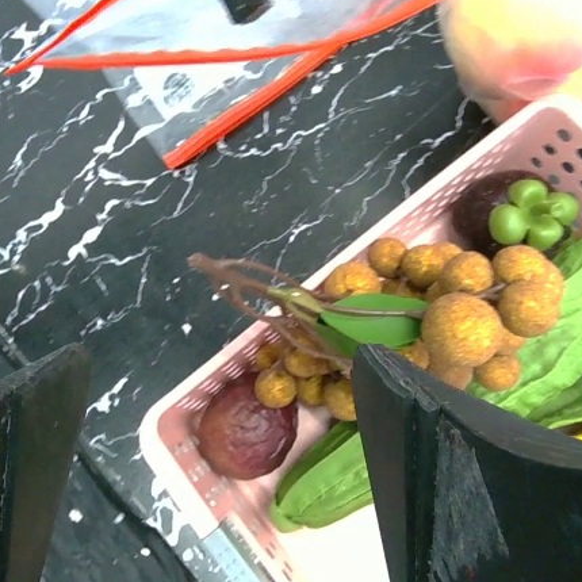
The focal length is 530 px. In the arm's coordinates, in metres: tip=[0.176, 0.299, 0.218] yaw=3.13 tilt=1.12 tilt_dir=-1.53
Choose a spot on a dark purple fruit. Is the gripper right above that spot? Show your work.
Dark purple fruit: at (247, 437)
Spot straight below the gripper: (256, 387)
Error right in the image ≈ -0.007 m
Error up in the image ≈ -0.026 m
Image right, in the arm's axes = (cos(yaw), sin(yaw)) = (cos(3.13), sin(3.13)) = (-1.000, 0.012)
Image up, in the arm's axes = (-sin(yaw), cos(yaw)) = (-0.012, -1.000)
Move = error right × image right + error up × image up = -0.007 × (-1.000, 0.012) + (-0.026) × (-0.012, -1.000) = (0.007, 0.026) m
New position = tip + move = (0.176, 0.299) + (0.007, 0.026) = (0.183, 0.325) m
Distance to move = √(0.007² + 0.026²) = 0.027 m
Lined up (within 0.02 m)? 0.027 ≥ 0.02, so no
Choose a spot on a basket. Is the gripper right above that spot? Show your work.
Basket: at (556, 140)
Spot straight below the gripper: (256, 387)
Error right in the image ≈ 0.171 m
Error up in the image ≈ 0.136 m
Image right, in the arm's axes = (cos(yaw), sin(yaw)) = (cos(3.13), sin(3.13)) = (-1.000, 0.012)
Image up, in the arm's axes = (-sin(yaw), cos(yaw)) = (-0.012, -1.000)
Move = error right × image right + error up × image up = 0.171 × (-1.000, 0.012) + 0.136 × (-0.012, -1.000) = (-0.173, -0.134) m
New position = tip + move = (0.176, 0.299) + (-0.173, -0.134) = (0.003, 0.165) m
Distance to move = √((-0.173)² + (-0.134)²) = 0.219 m
Lined up (within 0.02 m)? 0.219 ≥ 0.02, so no
